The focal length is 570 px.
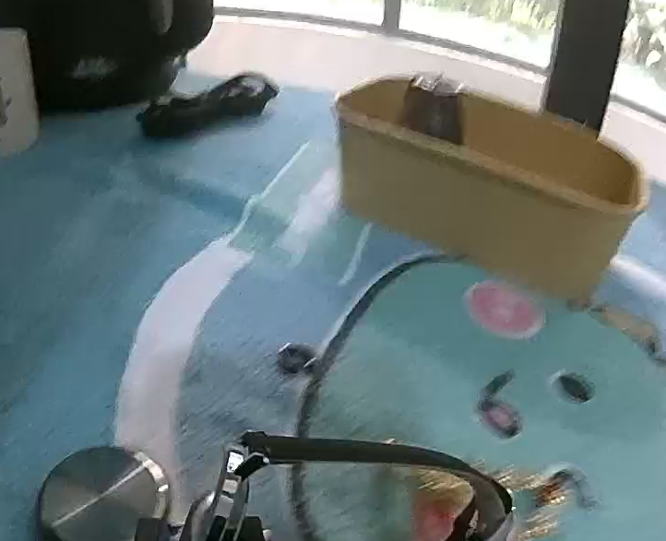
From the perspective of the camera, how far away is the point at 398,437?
0.18 meters

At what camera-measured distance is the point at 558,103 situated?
53.4 cm

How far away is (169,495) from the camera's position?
0.15m

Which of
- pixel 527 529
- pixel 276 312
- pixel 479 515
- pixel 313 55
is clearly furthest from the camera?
pixel 313 55

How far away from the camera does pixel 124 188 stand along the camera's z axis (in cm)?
29.5

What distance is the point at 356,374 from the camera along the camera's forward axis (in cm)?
19.9

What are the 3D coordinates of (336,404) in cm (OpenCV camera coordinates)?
(0.2, 4.4, 18.6)

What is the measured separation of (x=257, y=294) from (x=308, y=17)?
191.9cm

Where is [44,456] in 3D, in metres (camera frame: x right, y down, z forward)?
(-0.088, 0.056, 0.151)

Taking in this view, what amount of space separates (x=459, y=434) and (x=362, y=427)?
3.4 centimetres

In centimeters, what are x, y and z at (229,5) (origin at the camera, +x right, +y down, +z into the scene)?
(-32.7, -101.2, 196.0)

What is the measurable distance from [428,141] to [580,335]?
0.351 ft

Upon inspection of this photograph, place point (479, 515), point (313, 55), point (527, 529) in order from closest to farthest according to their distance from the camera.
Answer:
point (479, 515), point (527, 529), point (313, 55)

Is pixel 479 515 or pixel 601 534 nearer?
pixel 479 515

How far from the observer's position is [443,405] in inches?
7.56

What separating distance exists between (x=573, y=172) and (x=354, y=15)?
5.803 ft

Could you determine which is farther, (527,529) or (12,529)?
(527,529)

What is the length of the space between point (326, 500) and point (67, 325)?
0.12 metres

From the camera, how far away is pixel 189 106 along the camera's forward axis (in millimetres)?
365

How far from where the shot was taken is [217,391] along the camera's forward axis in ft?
0.60

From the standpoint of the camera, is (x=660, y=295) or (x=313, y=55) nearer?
(x=660, y=295)

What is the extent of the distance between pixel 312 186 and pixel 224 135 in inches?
3.43

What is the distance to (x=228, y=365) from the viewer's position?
0.19m
